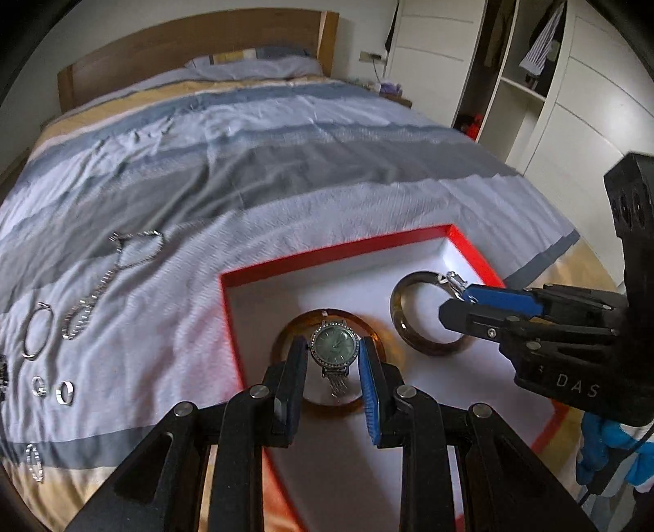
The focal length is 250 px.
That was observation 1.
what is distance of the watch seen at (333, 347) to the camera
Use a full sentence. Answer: The camera sees the watch seen at (333, 347) at a depth of 11.1 cm.
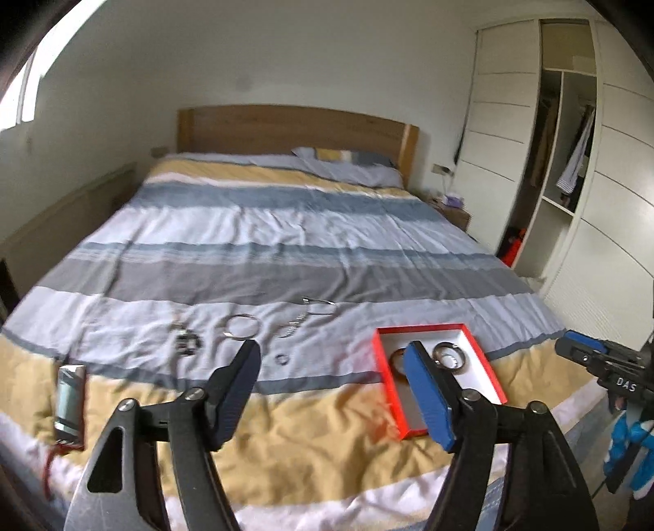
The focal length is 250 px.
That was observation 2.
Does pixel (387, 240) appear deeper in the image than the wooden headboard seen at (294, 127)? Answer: No
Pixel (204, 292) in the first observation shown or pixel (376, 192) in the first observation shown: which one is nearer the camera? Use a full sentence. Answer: Pixel (204, 292) in the first observation shown and pixel (376, 192) in the first observation shown differ in depth, and the closer of them is pixel (204, 292) in the first observation shown.
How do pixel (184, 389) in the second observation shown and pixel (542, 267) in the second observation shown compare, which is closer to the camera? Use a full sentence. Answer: Of pixel (184, 389) in the second observation shown and pixel (542, 267) in the second observation shown, the one in front from the camera's view is pixel (184, 389) in the second observation shown.
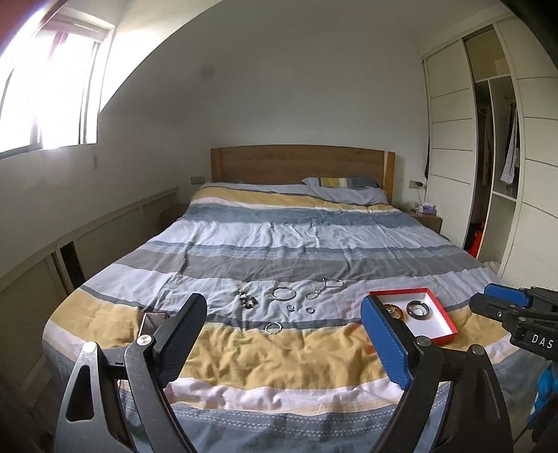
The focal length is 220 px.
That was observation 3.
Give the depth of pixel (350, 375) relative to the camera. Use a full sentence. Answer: From the viewpoint of this photo, pixel (350, 375) is 33.6 cm away.
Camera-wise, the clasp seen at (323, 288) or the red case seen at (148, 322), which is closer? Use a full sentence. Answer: Weighing the clasp seen at (323, 288) against the red case seen at (148, 322) for camera distance, the nearer is the red case.
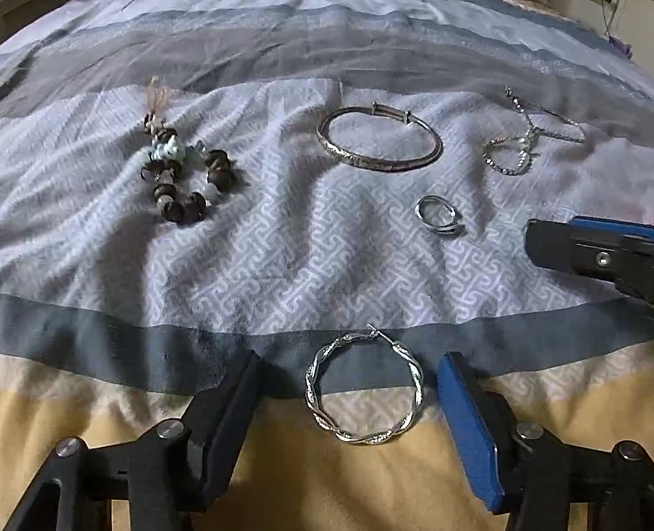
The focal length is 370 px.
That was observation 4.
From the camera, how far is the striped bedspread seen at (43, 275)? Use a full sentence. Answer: From where the picture was taken, the striped bedspread seen at (43, 275) is about 11.7 cm away.
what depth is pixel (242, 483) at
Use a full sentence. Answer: The camera depth at pixel (242, 483) is 8.9 cm.
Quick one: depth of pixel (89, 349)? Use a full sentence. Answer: Relative to the camera, pixel (89, 349) sits at a depth of 10.5 cm.
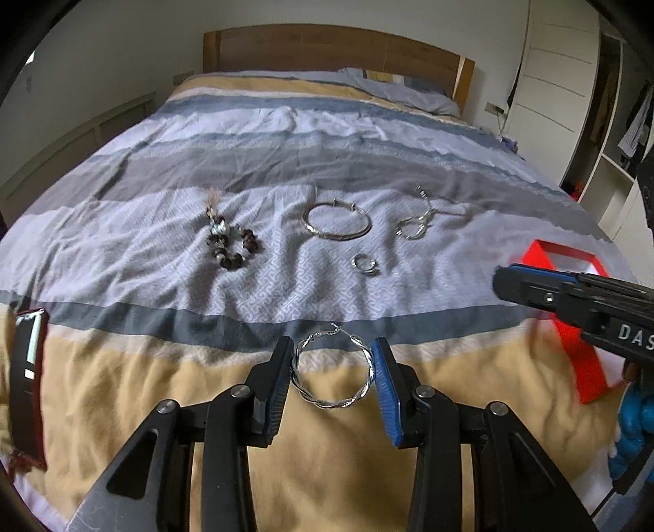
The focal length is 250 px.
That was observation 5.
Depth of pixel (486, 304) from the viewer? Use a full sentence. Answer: Pixel (486, 304) appears at a camera distance of 19.6 cm.
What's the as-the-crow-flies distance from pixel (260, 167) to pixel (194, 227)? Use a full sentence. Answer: Going straight from pixel (260, 167) to pixel (194, 227) covers 15.0 cm.
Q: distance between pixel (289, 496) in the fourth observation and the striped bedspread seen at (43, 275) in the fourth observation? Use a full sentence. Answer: The vector from pixel (289, 496) in the fourth observation to the striped bedspread seen at (43, 275) in the fourth observation has a length of 12.5 cm.
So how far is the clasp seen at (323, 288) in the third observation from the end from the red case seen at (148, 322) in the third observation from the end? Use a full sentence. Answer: Measured in 3D, the distance from the clasp seen at (323, 288) in the third observation from the end to the red case seen at (148, 322) in the third observation from the end is 51.5 cm.
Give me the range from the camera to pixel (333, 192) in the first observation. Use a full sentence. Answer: Pixel (333, 192) in the first observation lies at roughly 27.8 cm from the camera.
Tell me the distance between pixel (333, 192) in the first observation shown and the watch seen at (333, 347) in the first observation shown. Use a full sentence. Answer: The distance separating pixel (333, 192) in the first observation shown and the watch seen at (333, 347) in the first observation shown is roughly 21.1 cm.
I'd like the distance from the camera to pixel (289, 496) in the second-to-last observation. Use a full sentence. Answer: The picture puts pixel (289, 496) in the second-to-last observation at a depth of 8.7 cm.
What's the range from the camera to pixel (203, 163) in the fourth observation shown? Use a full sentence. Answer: Measured from the camera, pixel (203, 163) in the fourth observation shown is 16.7 cm away.
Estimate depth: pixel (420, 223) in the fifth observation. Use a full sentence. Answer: The z-distance from the camera to pixel (420, 223) in the fifth observation is 26.7 cm.
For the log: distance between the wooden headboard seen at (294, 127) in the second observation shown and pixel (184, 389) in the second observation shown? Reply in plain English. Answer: Straight-line distance, the wooden headboard seen at (294, 127) in the second observation shown to pixel (184, 389) in the second observation shown: 177.4 cm.
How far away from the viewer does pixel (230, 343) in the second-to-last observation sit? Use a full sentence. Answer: Pixel (230, 343) in the second-to-last observation appears at a camera distance of 11.7 cm.
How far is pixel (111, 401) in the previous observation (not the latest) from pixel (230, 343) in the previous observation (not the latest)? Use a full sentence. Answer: A straight line from pixel (111, 401) in the previous observation (not the latest) to pixel (230, 343) in the previous observation (not the latest) would be 4.6 cm long.
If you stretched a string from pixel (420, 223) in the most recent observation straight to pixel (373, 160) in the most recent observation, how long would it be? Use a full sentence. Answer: The segment joining pixel (420, 223) in the most recent observation and pixel (373, 160) in the most recent observation has a length of 17.9 cm.
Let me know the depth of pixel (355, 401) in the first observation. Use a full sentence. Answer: Pixel (355, 401) in the first observation appears at a camera distance of 14.4 cm.
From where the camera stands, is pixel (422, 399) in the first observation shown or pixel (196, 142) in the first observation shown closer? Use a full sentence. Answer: Weighing pixel (422, 399) in the first observation shown against pixel (196, 142) in the first observation shown for camera distance, the nearer is pixel (422, 399) in the first observation shown.
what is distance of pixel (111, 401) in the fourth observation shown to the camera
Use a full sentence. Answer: In camera coordinates, pixel (111, 401) in the fourth observation shown has a depth of 9.7 cm.
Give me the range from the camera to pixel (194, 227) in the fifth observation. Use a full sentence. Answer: Pixel (194, 227) in the fifth observation sits 21.8 cm from the camera.
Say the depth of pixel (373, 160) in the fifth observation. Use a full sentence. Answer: Seen from the camera, pixel (373, 160) in the fifth observation lies at a depth of 38.3 cm.
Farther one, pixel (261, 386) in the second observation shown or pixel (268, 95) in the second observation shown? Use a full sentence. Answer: Of pixel (261, 386) in the second observation shown and pixel (268, 95) in the second observation shown, the one farther from the camera is pixel (268, 95) in the second observation shown.
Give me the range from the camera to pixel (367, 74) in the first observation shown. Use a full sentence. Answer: Measured from the camera, pixel (367, 74) in the first observation shown is 142.6 cm away.
